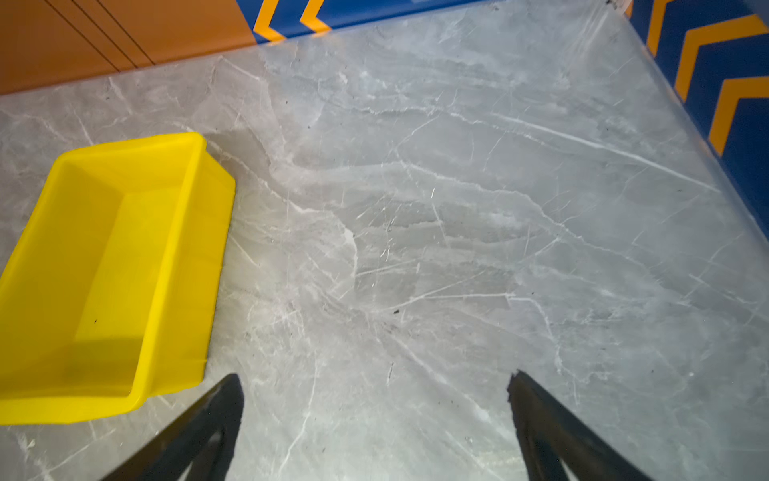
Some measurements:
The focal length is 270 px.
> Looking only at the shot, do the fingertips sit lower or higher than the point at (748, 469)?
higher
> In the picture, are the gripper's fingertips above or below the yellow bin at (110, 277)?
below
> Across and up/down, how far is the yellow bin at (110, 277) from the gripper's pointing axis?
left: 12.3 inches / down: 4.0 inches
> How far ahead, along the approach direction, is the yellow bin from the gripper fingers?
around 8.1 inches
